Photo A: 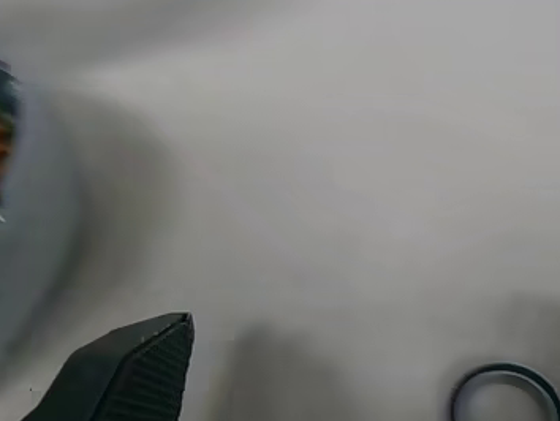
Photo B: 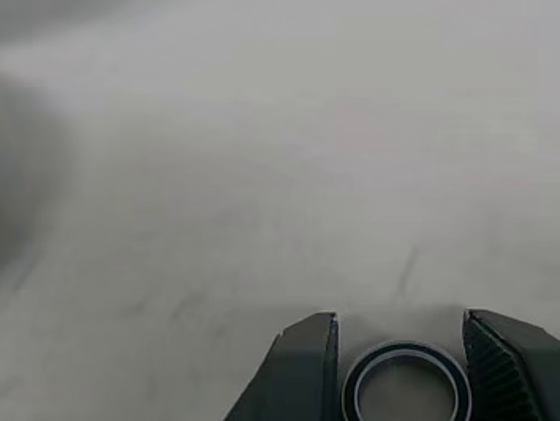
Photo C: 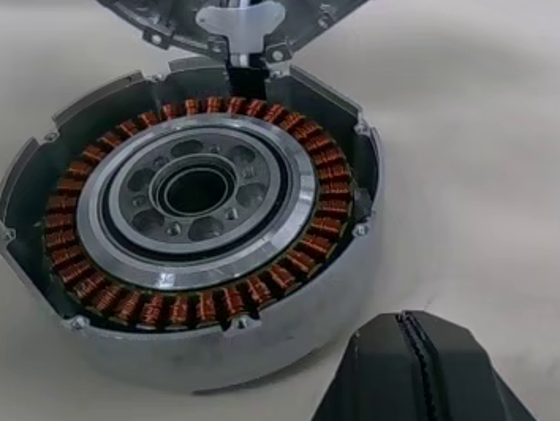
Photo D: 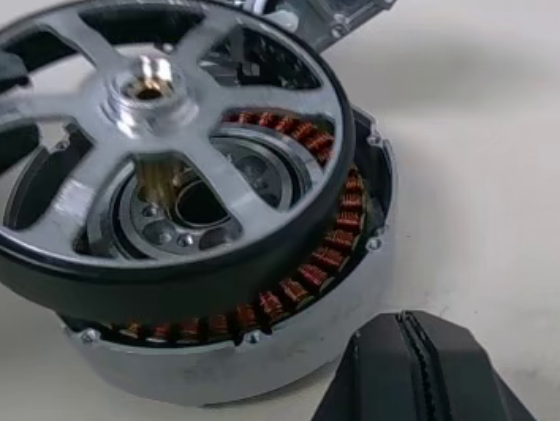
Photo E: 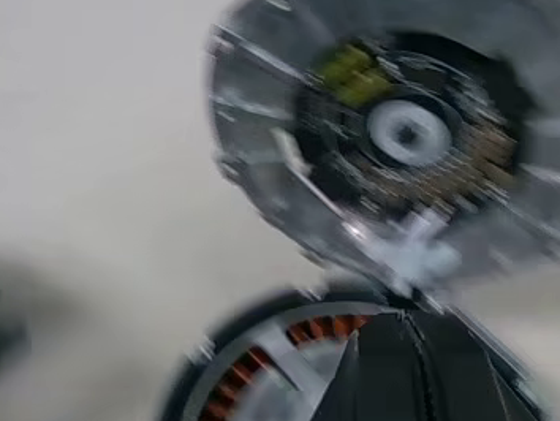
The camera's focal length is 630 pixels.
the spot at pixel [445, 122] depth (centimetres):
14
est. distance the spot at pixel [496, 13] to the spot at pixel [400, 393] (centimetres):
9
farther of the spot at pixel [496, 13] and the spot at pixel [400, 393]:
spot at pixel [496, 13]
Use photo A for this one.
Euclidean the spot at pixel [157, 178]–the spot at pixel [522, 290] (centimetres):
8
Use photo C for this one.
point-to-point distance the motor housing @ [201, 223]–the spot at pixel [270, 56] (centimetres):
6
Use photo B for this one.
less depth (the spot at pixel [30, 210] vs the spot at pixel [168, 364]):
spot at pixel [168, 364]
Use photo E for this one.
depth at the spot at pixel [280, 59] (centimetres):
14
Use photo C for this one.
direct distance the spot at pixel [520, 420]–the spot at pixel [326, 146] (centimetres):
11
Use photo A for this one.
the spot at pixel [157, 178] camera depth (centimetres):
14
